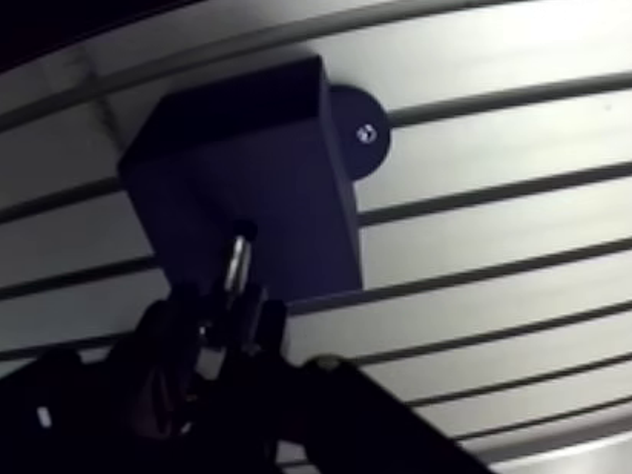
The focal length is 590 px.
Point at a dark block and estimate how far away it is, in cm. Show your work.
Position in the image: (232, 158)
Endpoints: (141, 220), (343, 171)
Span in pixels = sqrt((343 - 141)^2 + (220 - 171)^2) = 208 px
Actual span ≈ 7.6 cm
Depth = focal length * actual span / span in pixels = 590 * 7.6 / 208 = 21.6 cm
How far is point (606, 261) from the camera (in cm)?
31.1
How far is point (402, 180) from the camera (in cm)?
28.1
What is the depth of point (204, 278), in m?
0.225
